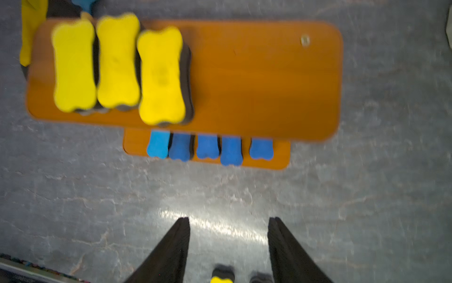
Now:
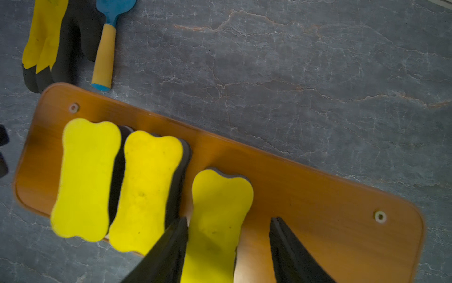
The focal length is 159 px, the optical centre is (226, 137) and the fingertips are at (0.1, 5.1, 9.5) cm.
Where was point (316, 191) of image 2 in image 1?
[252, 37]
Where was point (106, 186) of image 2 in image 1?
[89, 65]
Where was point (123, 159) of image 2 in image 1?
[97, 42]
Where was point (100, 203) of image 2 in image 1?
[87, 78]
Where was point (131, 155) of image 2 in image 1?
[102, 35]
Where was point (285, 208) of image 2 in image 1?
[230, 57]
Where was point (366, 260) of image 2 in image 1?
[300, 76]
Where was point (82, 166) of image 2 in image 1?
[69, 56]
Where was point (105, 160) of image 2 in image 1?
[85, 47]
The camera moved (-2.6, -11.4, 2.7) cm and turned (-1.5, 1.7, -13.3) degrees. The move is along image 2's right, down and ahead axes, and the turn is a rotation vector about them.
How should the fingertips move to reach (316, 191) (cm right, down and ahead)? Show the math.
In image 1: (252, 37)
Lens distortion: small, but non-square pixels can throw off triangulation
Estimated depth ≈ 11.1 cm
Right of the camera ≈ 6.3 cm
Down from the camera ≈ 3.5 cm
From the fingertips = (right, down, depth) - fingertips = (6.3, 3.5, 11.1) - (0.1, 5.1, 9.5) = (6.2, -1.6, 1.6) cm
Between the fingers? no
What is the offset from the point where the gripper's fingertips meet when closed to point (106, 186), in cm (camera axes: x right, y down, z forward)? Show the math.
In image 1: (89, 65)
Lens distortion: small
Without the rotation = (89, 65) rotated by (1.5, -1.7, 13.3) degrees = (100, 27)
Shift in y = 27 - 186 = -159 px
Pixels from centre = 27 - 137 = -110 px
Depth = (focal length * move down - pixels from centre * move ahead) / shift = (159 * (-11.4) - (-110) * 2.7) / (-159) = (-1812.6 - (-297)) / (-159) = -1515.6 / (-159) = 9.5 cm
Right of the camera ≈ -7.2 cm
Down from the camera ≈ 2.7 cm
From the fingertips = (right, down, depth) - fingertips = (-7.2, 2.7, 9.5) - (0.1, 5.1, 9.5) = (-7.3, -2.4, 0.0) cm
Between the fingers? no
